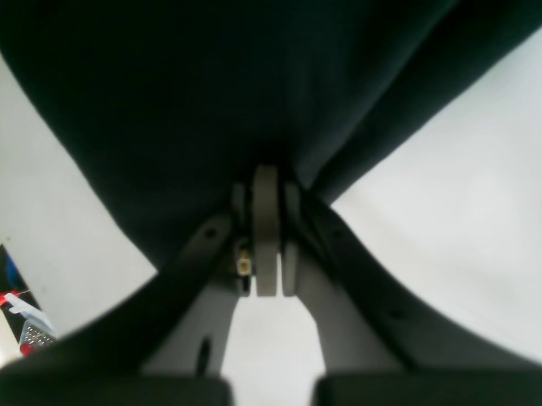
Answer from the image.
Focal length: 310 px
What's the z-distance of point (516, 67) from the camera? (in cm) About 13.6 centimeters
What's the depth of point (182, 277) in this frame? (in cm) About 6.9 centimeters
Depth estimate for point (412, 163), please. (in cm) About 15.8 centimeters
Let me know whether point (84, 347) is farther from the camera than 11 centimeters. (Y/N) N
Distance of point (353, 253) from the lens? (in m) About 0.075 meters
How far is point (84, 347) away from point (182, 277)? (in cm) About 2.2 centimeters
